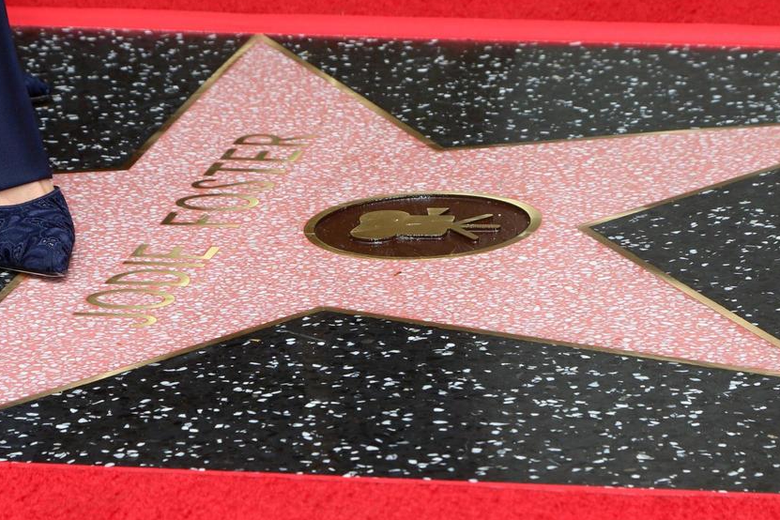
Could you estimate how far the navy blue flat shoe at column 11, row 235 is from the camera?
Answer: The camera is 159.7cm from the navy blue flat shoe at column 11, row 235.
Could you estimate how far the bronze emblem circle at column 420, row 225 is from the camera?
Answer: The camera is 165.3cm from the bronze emblem circle at column 420, row 225.
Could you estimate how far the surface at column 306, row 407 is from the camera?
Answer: The camera is 142.7cm from the surface at column 306, row 407.
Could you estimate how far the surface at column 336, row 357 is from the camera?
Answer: The camera is 147.9cm from the surface at column 336, row 357.
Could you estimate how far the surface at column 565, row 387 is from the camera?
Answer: The camera is 144.4cm from the surface at column 565, row 387.
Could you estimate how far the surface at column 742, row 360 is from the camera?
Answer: The camera is 146.7cm from the surface at column 742, row 360.
